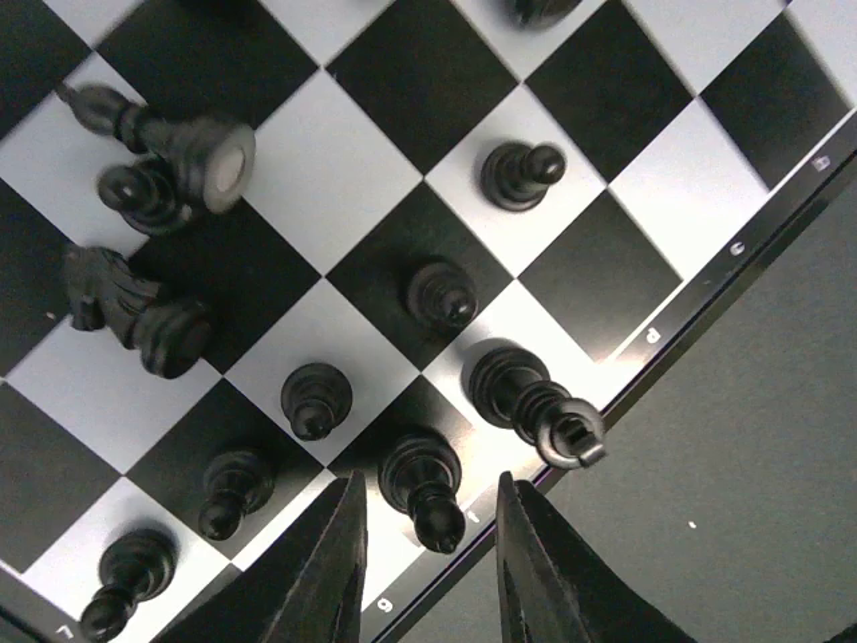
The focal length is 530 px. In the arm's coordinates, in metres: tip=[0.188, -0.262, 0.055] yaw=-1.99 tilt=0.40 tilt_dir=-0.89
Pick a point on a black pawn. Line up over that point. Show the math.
Black pawn: pixel (138, 565)
Spot straight below the gripper: (433, 504)
Error right in the image ~ -0.059 m
Error up in the image ~ -0.019 m
Image right, in the arm's axes = (cos(yaw), sin(yaw)) = (cos(-1.99), sin(-1.99)) = (-0.407, -0.913)
Image up, in the arm's axes = (-sin(yaw), cos(yaw)) = (0.913, -0.407)
Move = error right * image right + error up * image up = -0.059 * (-0.407, -0.913) + (-0.019) * (0.913, -0.407) = (0.007, 0.062) m
Target = tip + move = (0.188, -0.262) + (0.007, 0.062) = (0.195, -0.200) m
Distance to move = sqrt(0.007**2 + 0.062**2) = 0.062 m
Lined up before moving (within 0.02 m)? 0.062 >= 0.02, so no
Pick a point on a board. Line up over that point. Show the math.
Board: pixel (698, 119)
Spot straight below the gripper: (433, 504)
Error right in the image ~ 0.071 m
Error up in the image ~ 0.080 m
Image right, in the arm's axes = (cos(yaw), sin(yaw)) = (cos(-1.99), sin(-1.99)) = (-0.407, -0.913)
Image up, in the arm's axes = (-sin(yaw), cos(yaw)) = (0.913, -0.407)
Move = error right * image right + error up * image up = 0.071 * (-0.407, -0.913) + 0.080 * (0.913, -0.407) = (0.044, -0.097) m
Target = tip + move = (0.188, -0.262) + (0.044, -0.097) = (0.232, -0.359) m
Distance to move = sqrt(0.044**2 + (-0.097)**2) = 0.107 m
Lined up before moving (within 0.02 m)? 0.107 >= 0.02, so no
